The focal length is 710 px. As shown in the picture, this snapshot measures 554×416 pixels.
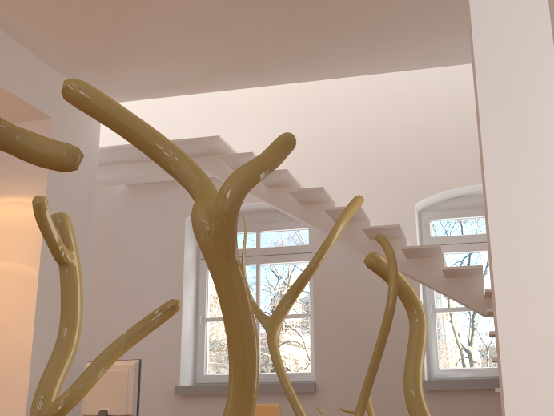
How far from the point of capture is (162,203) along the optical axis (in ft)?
24.0

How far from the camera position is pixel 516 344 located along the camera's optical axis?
7.77ft

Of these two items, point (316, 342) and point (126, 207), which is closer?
point (316, 342)

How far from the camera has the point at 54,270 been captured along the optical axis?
18.0 feet

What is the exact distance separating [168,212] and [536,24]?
5154 millimetres

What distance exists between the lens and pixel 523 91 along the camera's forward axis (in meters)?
2.56

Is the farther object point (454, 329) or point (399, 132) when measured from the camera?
point (454, 329)

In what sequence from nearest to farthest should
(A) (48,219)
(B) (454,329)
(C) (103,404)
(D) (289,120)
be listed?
(A) (48,219) < (C) (103,404) < (D) (289,120) < (B) (454,329)

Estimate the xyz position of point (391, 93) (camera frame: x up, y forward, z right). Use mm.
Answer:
(1128, 6912, 1132)

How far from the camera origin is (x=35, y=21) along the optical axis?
16.1ft

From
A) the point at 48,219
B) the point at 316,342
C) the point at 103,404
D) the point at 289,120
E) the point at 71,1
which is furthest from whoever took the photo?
the point at 289,120

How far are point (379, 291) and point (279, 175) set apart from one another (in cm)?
150

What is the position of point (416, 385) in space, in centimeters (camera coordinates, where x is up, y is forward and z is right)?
(-10, 42, 8)

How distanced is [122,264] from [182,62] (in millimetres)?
2567

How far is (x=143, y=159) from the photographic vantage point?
661 centimetres

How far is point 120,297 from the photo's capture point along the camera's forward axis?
719 centimetres

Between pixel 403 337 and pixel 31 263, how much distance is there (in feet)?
10.4

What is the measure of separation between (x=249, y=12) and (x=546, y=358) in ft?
10.6

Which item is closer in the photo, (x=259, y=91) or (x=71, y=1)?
(x=71, y=1)

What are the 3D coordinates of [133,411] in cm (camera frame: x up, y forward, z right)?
(-135, 485, -95)

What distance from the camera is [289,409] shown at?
6.47 metres

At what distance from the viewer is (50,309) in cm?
540

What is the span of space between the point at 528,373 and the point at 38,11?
12.8 ft
